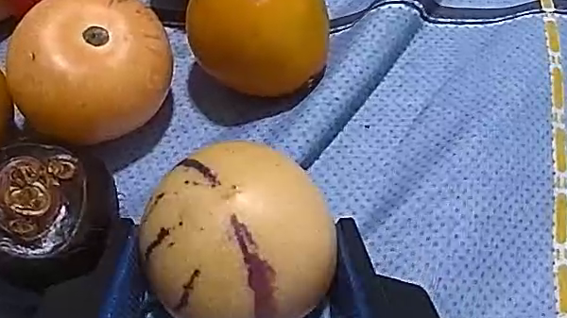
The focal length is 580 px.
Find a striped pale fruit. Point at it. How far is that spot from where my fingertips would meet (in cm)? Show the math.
Where the fingertips would meet: at (243, 248), depth ≈ 12.9 cm
Striped pale fruit: at (237, 241), depth ≈ 10.2 cm
Forward = object depth − fingertip depth = 10.2 − 12.9 = -2.7 cm
Right of the fingertips ≈ -0.1 cm
Down from the fingertips ≈ -0.9 cm
Distance = √(forward² + right² + down²) = √((-2.7)² + (-0.1)² + (-0.9)²) = 2.8 cm
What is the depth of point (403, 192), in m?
0.14
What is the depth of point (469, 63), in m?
0.16
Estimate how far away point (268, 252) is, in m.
0.10
